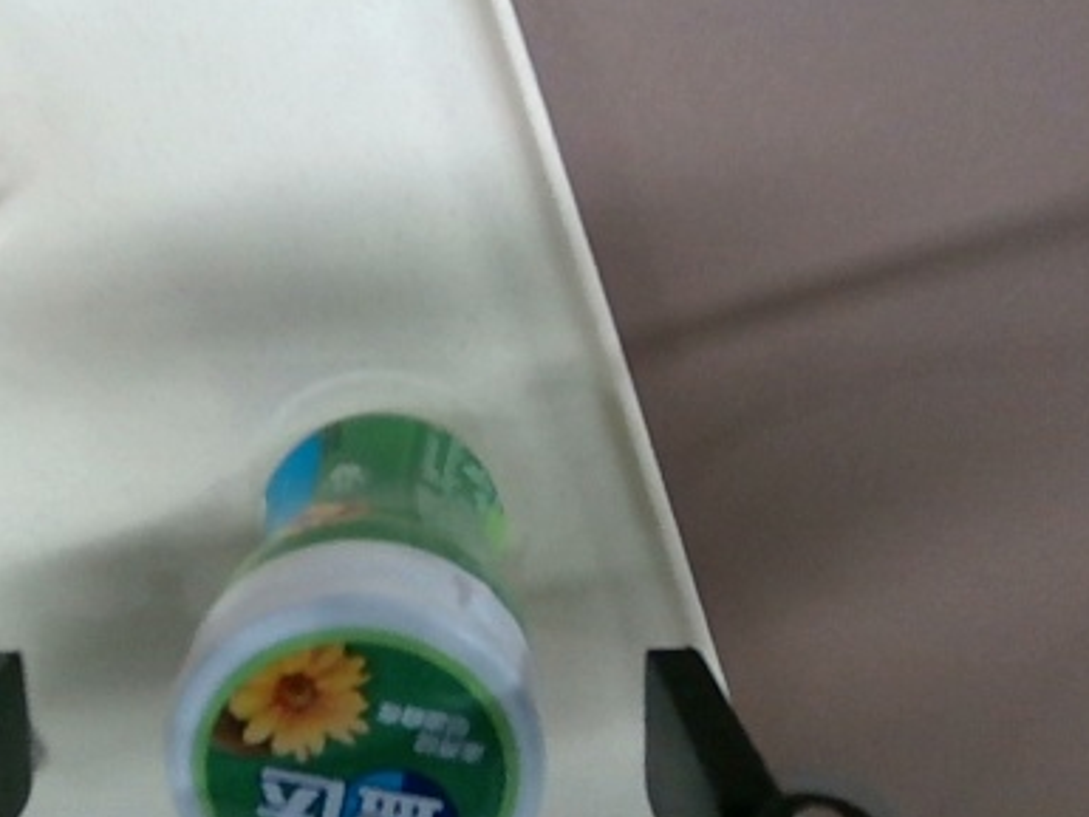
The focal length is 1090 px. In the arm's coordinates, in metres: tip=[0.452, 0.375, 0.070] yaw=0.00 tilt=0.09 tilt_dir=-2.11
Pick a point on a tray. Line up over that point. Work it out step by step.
Tray: pixel (233, 120)
Going straight down, the gripper lands at: (345, 664)
Error right in the image ≈ -0.028 m
Error up in the image ≈ 0.073 m
Image right, in the arm's axes = (cos(yaw), sin(yaw)) = (cos(0.00), sin(0.00)) = (1.000, 0.000)
Image up, in the arm's axes = (-sin(yaw), cos(yaw)) = (0.000, 1.000)
Move = error right × image right + error up × image up = -0.028 × (1.000, 0.000) + 0.073 × (0.000, 1.000) = (-0.028, 0.073) m
Target = tip + move = (0.452, 0.375) + (-0.028, 0.073) = (0.424, 0.448) m
Length of the move = √((-0.028)² + 0.073²) = 0.078 m
Lined up to begin with (within 0.02 m)? 0.078 ≥ 0.02, so no
